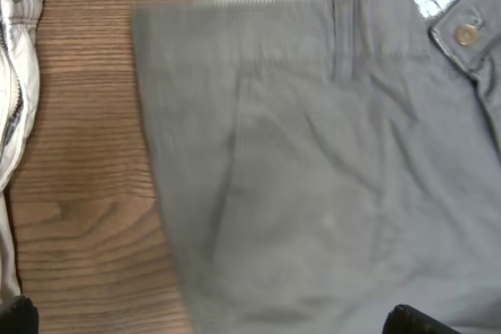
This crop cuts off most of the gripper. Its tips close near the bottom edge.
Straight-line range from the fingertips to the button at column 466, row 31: 11 in.
